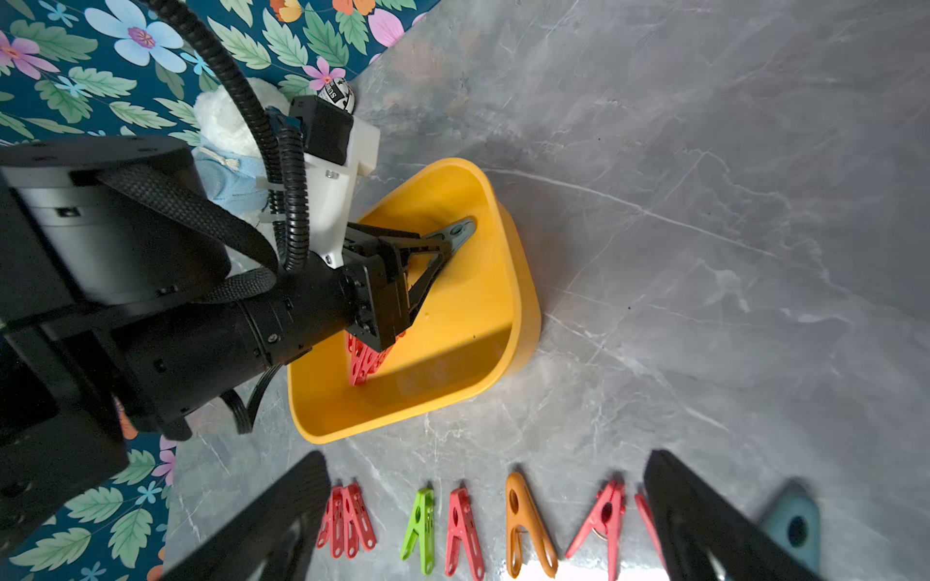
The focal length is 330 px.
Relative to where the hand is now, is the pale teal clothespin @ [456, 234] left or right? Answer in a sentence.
Pretty sure it's left.

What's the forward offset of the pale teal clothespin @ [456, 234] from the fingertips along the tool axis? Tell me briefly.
Close to 22 centimeters.

